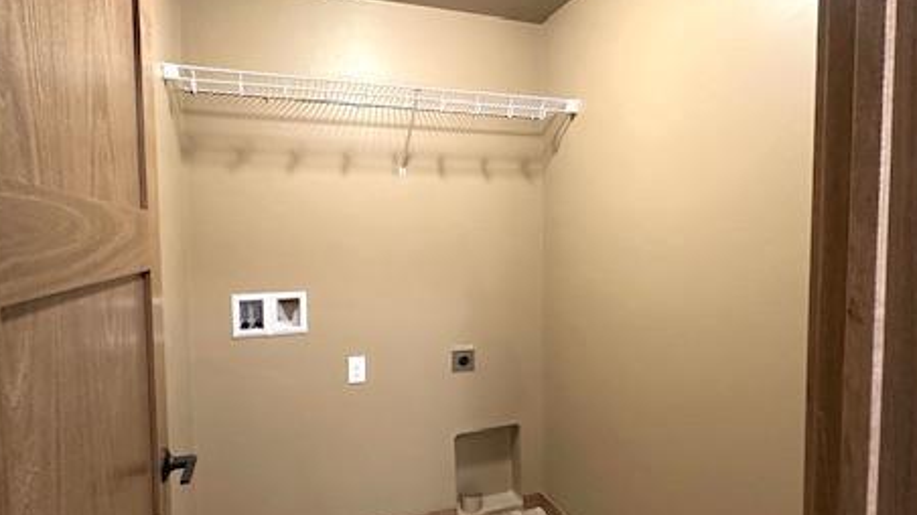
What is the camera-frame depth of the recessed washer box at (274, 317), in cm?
218.2
